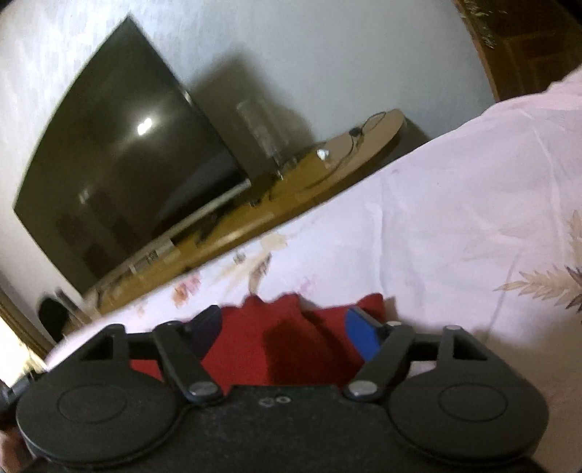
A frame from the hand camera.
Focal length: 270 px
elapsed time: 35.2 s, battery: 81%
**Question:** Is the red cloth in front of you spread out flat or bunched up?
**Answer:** The red cloth is bunched up in a heap.

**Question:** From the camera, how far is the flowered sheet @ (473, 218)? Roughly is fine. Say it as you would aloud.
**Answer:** Seventeen centimetres.

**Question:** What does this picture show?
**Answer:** It shows a black gripper at a crumpled red cloth on a pale printed sheet, with a dark screen on a wooden surface behind.

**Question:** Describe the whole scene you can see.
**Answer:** A bunched-up red cloth lies on a pale sheet with a leafy, floral print, right by the two dark gripper fingers at the bottom of the view. Behind it, a large dark screen stands on a wooden surface against a plain pale wall. The whole view is tilted, and part of a brown wooden object shows in the top right corner.

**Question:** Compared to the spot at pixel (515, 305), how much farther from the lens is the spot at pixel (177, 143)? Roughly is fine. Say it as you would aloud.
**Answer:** Sixty-one centimetres.

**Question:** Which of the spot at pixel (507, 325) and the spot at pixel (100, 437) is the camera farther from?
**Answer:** The spot at pixel (507, 325).

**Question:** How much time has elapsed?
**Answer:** The elapsed time is 35.2 s.

